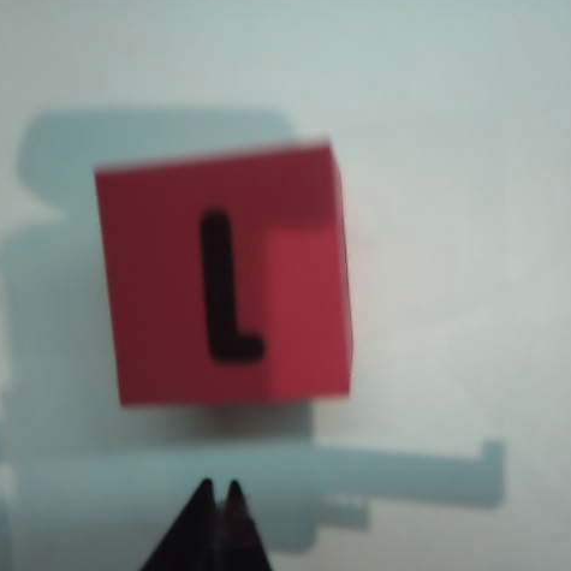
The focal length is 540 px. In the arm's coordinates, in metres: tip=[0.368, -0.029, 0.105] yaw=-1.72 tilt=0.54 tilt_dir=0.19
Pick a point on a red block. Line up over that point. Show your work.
Red block: pixel (224, 283)
Where the gripper would land: (286, 410)
Gap right in the image ≈ -0.005 m
Gap up in the image ≈ 0.038 m
Image right, in the arm's axes = (cos(yaw), sin(yaw)) = (cos(-1.72), sin(-1.72)) = (-0.149, -0.989)
Image up, in the arm's axes = (-sin(yaw), cos(yaw)) = (0.989, -0.149)
Move = gap right × image right + gap up × image up = -0.005 × (-0.149, -0.989) + 0.038 × (0.989, -0.149) = (0.038, -0.001) m
New position = tip + move = (0.368, -0.029) + (0.038, -0.001) = (0.406, -0.030) m
Length of the move = √(0.038² + (-0.001)²) = 0.038 m
Lined up already (within 0.02 m)? 0.038 ≥ 0.02, so no
